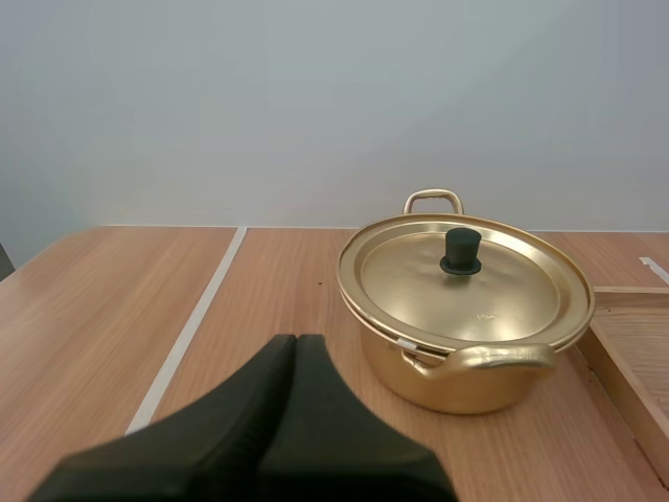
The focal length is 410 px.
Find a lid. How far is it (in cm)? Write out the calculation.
Position in the image: (484, 282)
Endpoints: (358, 231), (568, 341)
Size in pixels = sqrt((568 - 358)**2 + (341 - 231)**2) = 237 px
Actual size ~ 16.8 cm
Depth = focal length * actual size / size in pixels = 410 * 16.8 / 237 = 29.1 cm
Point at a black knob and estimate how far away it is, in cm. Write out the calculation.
Position in the image: (461, 261)
Endpoints: (460, 228), (460, 274)
Size in pixels = 274 - 228 = 46 px
Actual size ~ 3.1 cm
Depth = focal length * actual size / size in pixels = 410 * 3.1 / 46 = 27.6 cm
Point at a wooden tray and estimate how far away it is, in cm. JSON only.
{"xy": [623, 347], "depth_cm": 30.6}
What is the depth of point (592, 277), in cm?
40.4
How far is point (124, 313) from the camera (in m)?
0.36
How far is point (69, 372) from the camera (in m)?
0.30
